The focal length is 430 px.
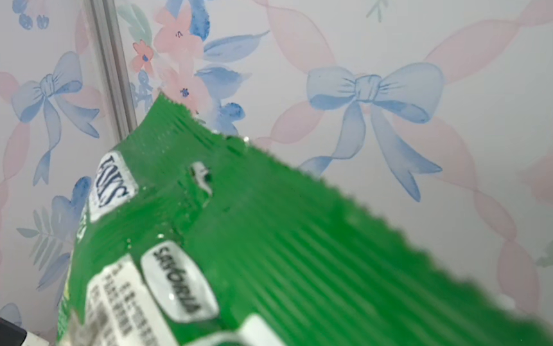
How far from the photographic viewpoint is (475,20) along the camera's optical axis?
1.676ft

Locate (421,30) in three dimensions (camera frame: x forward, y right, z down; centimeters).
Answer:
(53.3, 13.0, -12.9)

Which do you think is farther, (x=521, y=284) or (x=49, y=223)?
(x=49, y=223)

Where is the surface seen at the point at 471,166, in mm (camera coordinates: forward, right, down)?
(569, 193, 0)

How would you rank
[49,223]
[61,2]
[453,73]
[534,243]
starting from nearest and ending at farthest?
1. [453,73]
2. [534,243]
3. [61,2]
4. [49,223]

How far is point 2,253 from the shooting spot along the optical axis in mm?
592

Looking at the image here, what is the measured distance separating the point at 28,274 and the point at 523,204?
672mm

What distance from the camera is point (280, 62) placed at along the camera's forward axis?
0.611m

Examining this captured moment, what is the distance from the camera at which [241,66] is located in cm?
63.9

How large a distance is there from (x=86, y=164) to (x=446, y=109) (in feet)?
1.745

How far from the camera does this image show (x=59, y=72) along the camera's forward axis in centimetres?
64.1

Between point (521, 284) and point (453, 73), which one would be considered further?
point (521, 284)

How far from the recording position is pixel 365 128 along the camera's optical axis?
1.970ft

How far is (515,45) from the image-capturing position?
507mm

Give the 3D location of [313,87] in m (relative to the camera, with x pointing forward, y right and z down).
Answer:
(0.607, 0.035, -0.097)

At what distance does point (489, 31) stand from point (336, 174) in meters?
0.213

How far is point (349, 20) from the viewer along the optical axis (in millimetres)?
556

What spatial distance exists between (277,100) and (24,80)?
1.206ft

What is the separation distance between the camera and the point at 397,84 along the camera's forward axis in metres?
0.564

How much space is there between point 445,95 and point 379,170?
107mm

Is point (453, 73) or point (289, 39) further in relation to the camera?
point (289, 39)

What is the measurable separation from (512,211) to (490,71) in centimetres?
14.4

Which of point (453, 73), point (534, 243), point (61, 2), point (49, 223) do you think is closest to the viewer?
point (453, 73)
